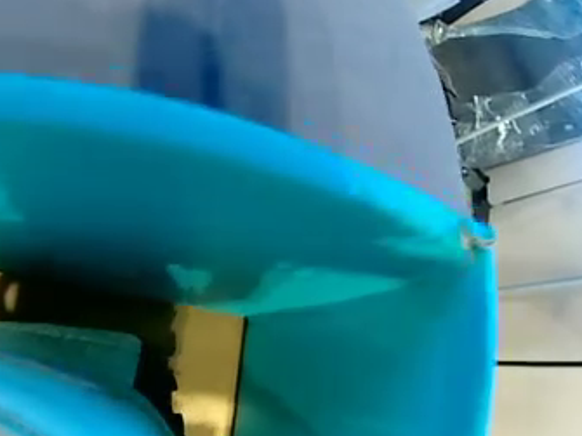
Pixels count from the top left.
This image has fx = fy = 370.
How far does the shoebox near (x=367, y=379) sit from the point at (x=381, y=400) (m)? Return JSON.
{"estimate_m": 0.009}

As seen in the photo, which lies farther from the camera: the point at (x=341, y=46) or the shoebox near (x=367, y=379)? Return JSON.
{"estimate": "point at (x=341, y=46)"}

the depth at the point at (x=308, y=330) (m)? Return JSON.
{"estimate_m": 0.135}

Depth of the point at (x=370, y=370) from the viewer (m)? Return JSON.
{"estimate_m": 0.101}

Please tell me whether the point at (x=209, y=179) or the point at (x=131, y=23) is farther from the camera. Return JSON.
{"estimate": "point at (x=131, y=23)"}

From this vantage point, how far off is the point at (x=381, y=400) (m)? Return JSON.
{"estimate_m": 0.093}

